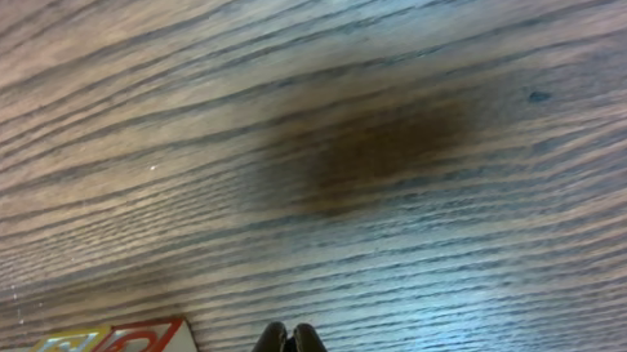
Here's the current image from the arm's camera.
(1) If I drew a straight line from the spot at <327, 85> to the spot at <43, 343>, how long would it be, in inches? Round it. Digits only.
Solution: 5
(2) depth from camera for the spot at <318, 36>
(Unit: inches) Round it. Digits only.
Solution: 4
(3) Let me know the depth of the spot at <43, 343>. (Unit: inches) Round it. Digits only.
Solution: 6
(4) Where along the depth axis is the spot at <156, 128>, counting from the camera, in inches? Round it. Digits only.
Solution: 5
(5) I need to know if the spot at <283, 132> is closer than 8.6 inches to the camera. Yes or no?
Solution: Yes
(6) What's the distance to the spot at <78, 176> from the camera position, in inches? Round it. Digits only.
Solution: 5
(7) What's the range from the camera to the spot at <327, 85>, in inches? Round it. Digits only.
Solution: 4
